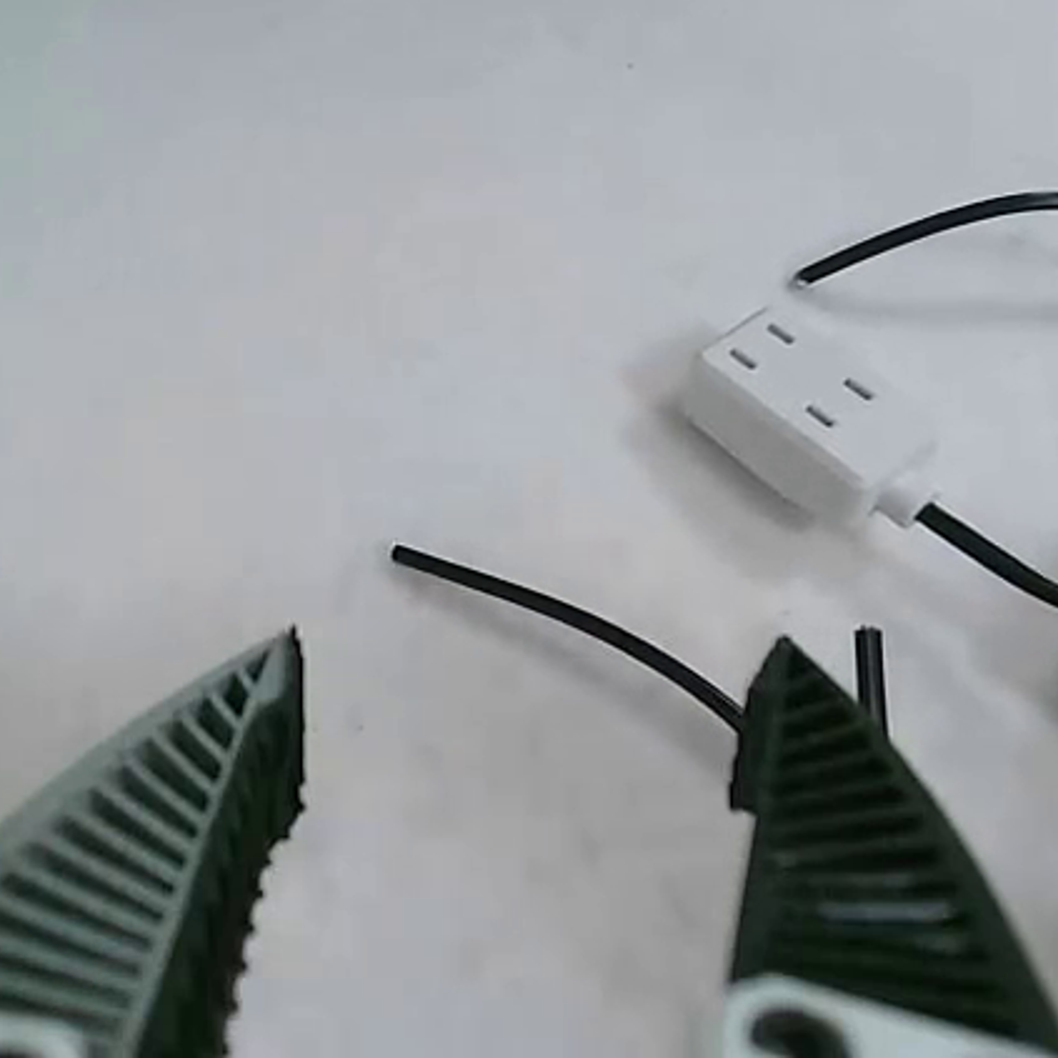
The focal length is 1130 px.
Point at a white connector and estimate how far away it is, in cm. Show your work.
Position in the image: (776, 393)
Endpoints: (714, 345), (921, 506)
Apparent size = √((921 − 714)² + (506 − 345)²) = 262 px
Real size ≈ 5.4 cm
Distance from the camera = focal length × real size ÷ apparent size = 1130 × 5.4 ÷ 262 = 23.3 cm
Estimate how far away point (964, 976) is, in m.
0.080
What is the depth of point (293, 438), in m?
0.269
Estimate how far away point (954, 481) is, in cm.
26.1
